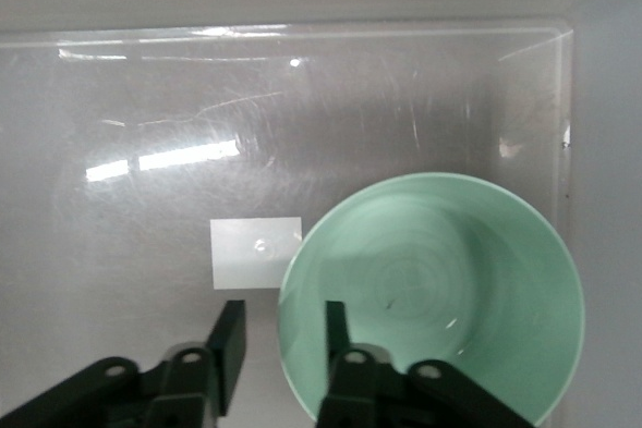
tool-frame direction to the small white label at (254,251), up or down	Up.
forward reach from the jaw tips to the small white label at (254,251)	1.9 inches.
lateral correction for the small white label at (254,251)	Left 0.7 inches.
